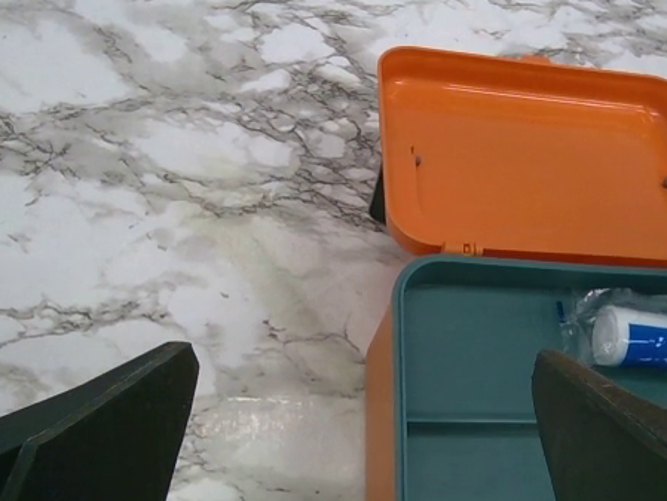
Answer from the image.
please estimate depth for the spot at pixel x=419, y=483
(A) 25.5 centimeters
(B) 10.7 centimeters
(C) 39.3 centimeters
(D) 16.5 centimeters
A
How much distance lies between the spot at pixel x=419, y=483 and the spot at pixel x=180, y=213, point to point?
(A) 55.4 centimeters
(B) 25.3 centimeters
B
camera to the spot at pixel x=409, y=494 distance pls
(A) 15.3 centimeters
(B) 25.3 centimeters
B
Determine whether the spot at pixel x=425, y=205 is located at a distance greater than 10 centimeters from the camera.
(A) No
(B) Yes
B
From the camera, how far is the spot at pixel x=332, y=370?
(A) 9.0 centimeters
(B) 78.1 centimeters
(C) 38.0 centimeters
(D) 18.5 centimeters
C
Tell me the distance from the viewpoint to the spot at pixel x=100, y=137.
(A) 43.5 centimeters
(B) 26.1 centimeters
A
